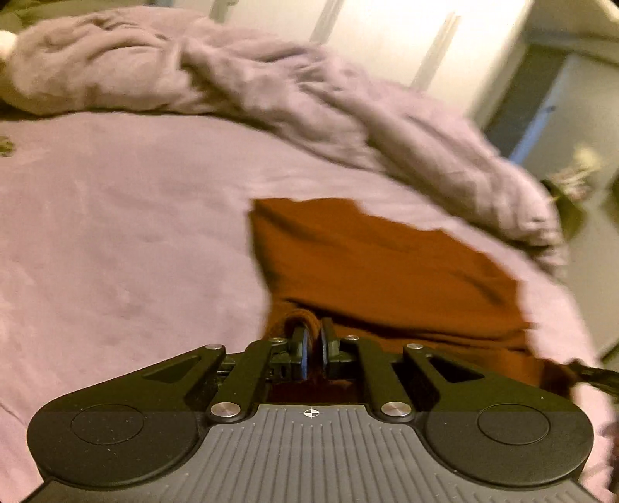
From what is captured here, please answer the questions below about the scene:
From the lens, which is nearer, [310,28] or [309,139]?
[309,139]

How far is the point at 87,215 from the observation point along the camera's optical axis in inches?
10.70

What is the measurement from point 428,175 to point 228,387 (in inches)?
24.68

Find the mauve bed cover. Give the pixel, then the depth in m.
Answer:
[116, 232], 0.274 m

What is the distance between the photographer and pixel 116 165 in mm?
352

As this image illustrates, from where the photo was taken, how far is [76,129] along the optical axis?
0.379 m

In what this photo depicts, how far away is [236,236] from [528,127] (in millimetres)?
3803

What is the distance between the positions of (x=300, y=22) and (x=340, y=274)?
6.897 ft

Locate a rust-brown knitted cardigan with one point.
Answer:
(379,266)

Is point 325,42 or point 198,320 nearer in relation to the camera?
point 198,320

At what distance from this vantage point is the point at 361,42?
5.407 ft

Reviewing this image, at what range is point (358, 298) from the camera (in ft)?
0.988

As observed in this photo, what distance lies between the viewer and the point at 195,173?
0.399 meters

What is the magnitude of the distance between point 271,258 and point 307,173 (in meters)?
0.248

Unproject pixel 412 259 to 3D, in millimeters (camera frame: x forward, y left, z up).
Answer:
(404, -149, -7)

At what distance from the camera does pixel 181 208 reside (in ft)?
1.106

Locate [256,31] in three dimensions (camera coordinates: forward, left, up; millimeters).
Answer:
(723, 178, 729)

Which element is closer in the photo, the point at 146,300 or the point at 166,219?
the point at 146,300

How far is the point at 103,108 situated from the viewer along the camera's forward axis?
45.2 centimetres
